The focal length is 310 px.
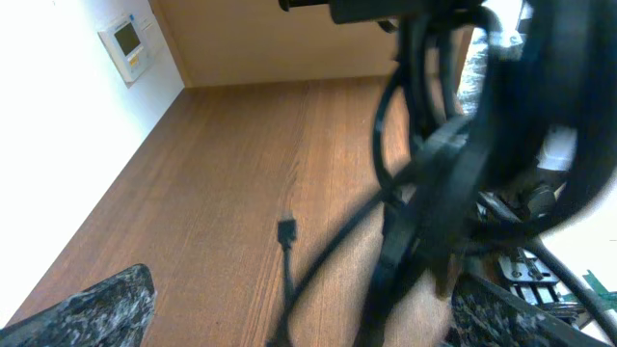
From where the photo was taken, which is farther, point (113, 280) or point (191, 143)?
point (191, 143)

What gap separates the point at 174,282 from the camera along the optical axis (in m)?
0.504

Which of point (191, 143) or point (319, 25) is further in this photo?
point (319, 25)

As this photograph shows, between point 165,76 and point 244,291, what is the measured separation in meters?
0.706

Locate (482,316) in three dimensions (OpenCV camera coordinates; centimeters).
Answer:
(4.6, 3.8, 8.2)

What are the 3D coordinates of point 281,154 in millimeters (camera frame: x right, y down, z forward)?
(-63, -44, 709)

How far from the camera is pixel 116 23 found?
0.710 meters

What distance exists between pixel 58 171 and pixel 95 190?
92mm

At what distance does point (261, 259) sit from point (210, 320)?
11.6 cm

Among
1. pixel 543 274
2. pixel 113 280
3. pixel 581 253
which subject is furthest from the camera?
pixel 581 253

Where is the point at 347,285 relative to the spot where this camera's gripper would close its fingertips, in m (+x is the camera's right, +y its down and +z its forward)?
(0.058, 0.133, 0.373)

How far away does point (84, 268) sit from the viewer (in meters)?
0.542

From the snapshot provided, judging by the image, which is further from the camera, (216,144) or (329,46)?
(329,46)

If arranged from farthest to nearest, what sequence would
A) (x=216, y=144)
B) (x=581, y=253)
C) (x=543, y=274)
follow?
(x=216, y=144) → (x=581, y=253) → (x=543, y=274)

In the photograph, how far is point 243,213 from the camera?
1.946 ft

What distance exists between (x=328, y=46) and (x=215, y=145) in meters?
0.421

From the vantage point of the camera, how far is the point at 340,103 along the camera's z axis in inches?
32.98

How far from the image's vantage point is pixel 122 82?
0.741 metres

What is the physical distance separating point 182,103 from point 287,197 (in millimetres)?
531

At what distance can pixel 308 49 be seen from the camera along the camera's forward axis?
89.5 centimetres

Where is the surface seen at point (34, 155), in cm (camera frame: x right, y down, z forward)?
(-47.2, -3.2, 53.2)

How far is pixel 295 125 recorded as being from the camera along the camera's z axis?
78.5 centimetres

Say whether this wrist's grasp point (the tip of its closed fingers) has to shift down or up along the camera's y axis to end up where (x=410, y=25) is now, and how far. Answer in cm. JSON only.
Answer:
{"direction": "up", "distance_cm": 8.9}

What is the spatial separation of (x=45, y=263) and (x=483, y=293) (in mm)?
701

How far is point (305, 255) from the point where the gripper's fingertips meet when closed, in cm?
43.0

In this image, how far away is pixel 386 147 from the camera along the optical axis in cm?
68.7

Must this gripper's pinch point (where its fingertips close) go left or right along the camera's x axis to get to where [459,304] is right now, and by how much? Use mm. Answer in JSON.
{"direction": "right", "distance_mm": 46}
